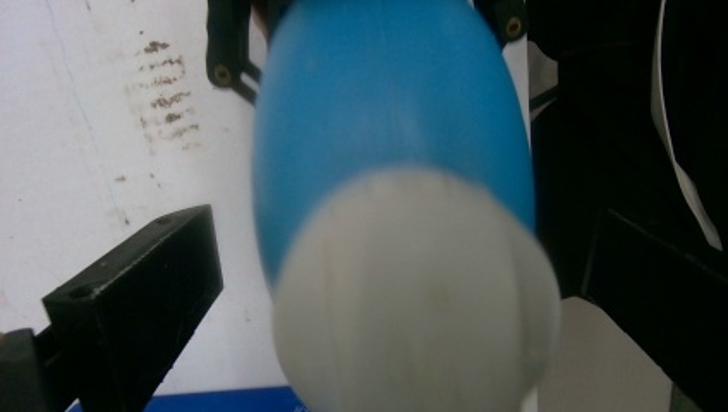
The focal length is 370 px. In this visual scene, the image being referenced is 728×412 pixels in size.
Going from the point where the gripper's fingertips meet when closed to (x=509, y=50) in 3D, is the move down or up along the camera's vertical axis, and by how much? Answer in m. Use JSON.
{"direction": "up", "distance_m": 0.109}

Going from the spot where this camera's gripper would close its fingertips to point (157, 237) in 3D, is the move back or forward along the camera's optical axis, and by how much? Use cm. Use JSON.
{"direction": "back", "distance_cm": 2.3}

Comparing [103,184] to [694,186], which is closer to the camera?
[103,184]

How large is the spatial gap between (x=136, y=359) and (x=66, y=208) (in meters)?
0.26

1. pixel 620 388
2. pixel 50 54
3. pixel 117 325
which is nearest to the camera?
pixel 117 325

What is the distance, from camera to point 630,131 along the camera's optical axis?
34.8 centimetres

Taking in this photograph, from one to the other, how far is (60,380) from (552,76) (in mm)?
426

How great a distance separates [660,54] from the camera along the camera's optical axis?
0.31 metres

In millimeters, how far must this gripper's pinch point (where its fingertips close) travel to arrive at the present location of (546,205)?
314

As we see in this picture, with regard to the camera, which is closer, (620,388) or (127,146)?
(127,146)

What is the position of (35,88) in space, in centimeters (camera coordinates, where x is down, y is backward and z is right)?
(-8.0, -25.0, -22.2)

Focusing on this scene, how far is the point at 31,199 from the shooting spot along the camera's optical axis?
0.27 metres

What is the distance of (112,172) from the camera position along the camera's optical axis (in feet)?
0.86

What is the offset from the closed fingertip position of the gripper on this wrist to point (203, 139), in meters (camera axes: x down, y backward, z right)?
(-0.053, -0.143, -0.121)

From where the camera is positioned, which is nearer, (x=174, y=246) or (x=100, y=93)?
(x=174, y=246)

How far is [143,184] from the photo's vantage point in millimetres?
266

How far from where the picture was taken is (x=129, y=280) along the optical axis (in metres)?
0.08

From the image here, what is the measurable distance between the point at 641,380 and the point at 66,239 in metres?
1.33

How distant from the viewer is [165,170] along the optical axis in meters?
0.26

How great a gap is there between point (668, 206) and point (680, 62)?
13.1 cm

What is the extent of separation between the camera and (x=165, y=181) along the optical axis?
0.868ft

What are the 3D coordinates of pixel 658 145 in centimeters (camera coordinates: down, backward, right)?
(-5.6, -33.9, 27.0)

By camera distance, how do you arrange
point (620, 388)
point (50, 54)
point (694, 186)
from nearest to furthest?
point (50, 54)
point (694, 186)
point (620, 388)

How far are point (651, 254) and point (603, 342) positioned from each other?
1127 millimetres

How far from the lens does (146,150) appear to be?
0.26 m

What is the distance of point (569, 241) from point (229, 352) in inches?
13.16

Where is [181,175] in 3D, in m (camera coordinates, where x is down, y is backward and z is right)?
(-0.022, -0.263, -0.130)
